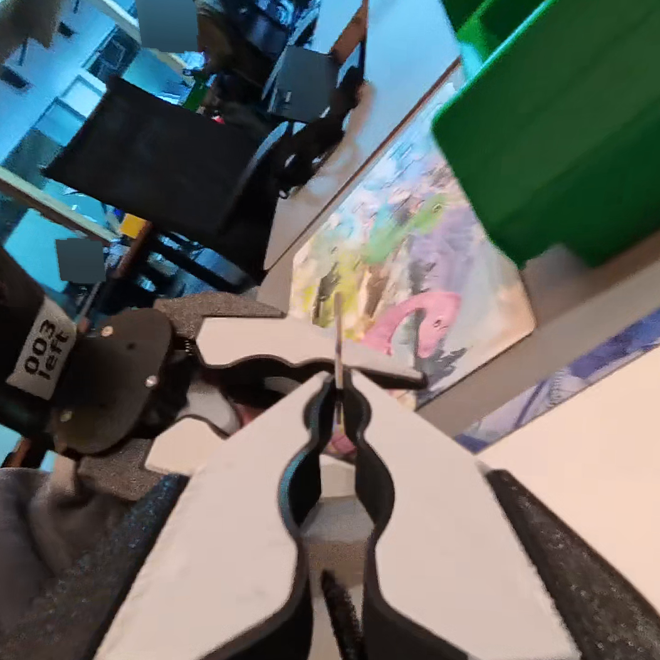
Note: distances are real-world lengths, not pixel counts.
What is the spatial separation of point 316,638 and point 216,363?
0.15 m

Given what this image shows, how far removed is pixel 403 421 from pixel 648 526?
0.331ft

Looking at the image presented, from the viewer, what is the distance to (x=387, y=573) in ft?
0.23

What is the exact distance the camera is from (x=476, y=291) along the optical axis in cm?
28.1

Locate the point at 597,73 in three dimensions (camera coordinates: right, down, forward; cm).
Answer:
(8.0, -7.3, 16.5)

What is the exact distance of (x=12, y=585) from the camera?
0.38 meters

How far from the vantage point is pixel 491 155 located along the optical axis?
0.604ft

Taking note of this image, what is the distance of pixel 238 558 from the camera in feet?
0.24

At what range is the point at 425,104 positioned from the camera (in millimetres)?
478

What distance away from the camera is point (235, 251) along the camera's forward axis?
3.639 feet

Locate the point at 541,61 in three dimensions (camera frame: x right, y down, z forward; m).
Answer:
(0.062, -0.075, 0.163)

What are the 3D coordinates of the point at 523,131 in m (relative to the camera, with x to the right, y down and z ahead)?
(0.063, -0.062, 0.178)

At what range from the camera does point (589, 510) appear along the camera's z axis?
16.4 cm

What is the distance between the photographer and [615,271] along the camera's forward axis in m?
0.21
